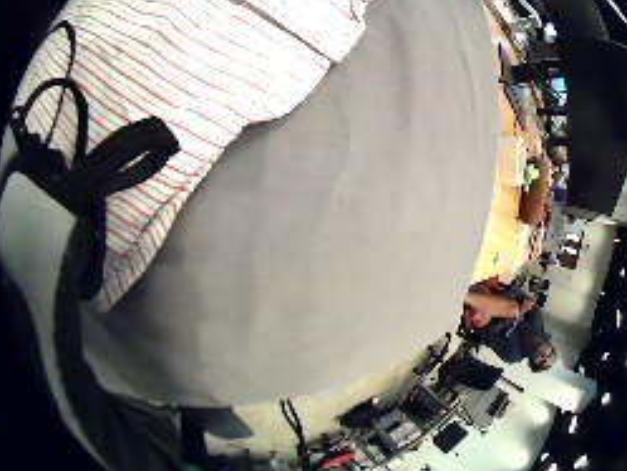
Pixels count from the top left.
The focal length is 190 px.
> How much depth separates the spot at (389, 159) from the spot at (419, 326)? Measure in inches. Digits only.
2.4
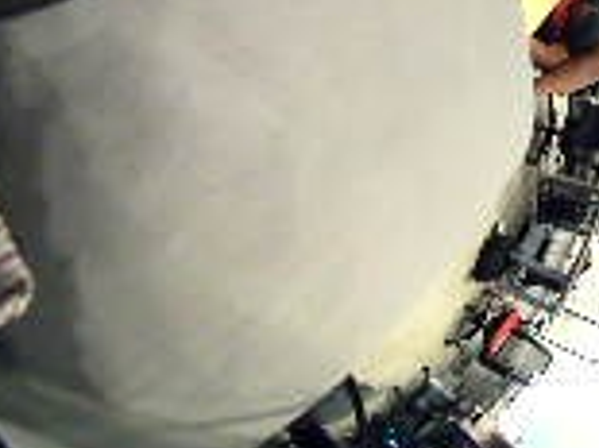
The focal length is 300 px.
> How much depth separates the spot at (152, 164) from the spot at (496, 168)? Measure in inches. Digits only.
4.0
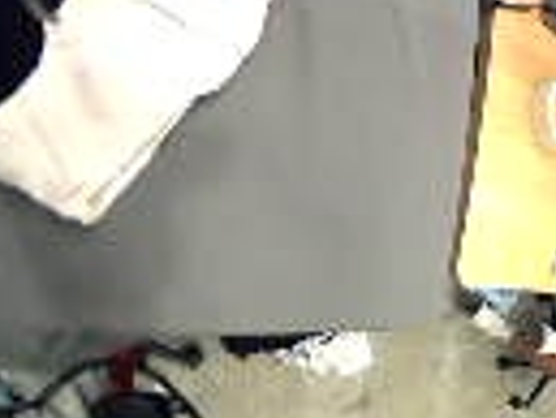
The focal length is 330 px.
> How much depth separates the spot at (269, 66) from the spot at (161, 364)? Measure in inches. Digits only.
36.2
